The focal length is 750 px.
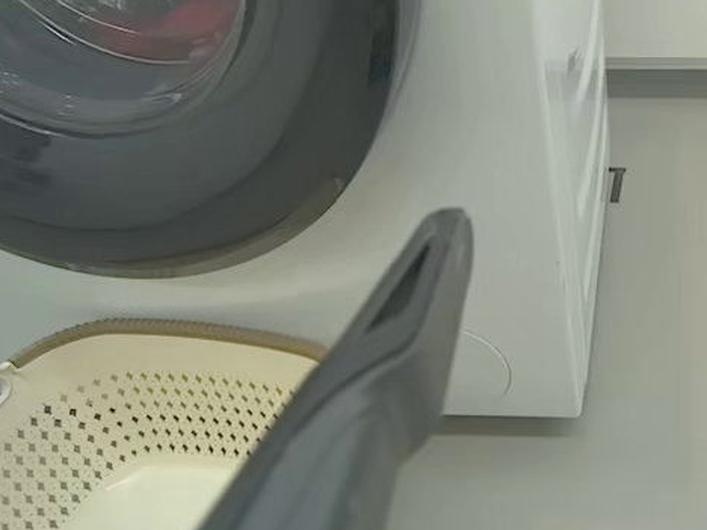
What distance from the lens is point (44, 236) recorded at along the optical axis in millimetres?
549

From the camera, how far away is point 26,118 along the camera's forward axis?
1.764ft

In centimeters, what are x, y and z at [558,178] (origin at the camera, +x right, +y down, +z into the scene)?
(12.5, -5.3, 45.9)

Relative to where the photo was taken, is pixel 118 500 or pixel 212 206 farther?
pixel 118 500

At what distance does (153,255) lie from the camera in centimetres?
52.3

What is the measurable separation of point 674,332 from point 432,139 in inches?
13.82

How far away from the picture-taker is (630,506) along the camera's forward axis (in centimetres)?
54.7

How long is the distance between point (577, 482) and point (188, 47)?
1.390 ft

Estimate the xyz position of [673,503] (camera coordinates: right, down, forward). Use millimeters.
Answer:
(231, 180, 539)

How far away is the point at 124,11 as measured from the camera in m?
0.560

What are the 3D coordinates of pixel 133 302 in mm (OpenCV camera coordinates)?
(-154, 24, 628)

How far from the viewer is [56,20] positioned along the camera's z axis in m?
0.575

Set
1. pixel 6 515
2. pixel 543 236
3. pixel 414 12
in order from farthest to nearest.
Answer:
pixel 6 515 > pixel 543 236 > pixel 414 12

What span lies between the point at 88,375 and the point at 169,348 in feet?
0.230

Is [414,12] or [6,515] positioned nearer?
[414,12]

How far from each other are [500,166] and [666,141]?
21.81 inches

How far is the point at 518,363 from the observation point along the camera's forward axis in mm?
559

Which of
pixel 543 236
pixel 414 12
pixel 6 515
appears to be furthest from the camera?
pixel 6 515

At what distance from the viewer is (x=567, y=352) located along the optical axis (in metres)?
0.541

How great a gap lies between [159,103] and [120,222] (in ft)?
0.253

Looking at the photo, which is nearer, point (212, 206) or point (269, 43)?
point (269, 43)

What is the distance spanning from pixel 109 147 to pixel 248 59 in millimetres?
124

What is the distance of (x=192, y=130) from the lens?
474 millimetres
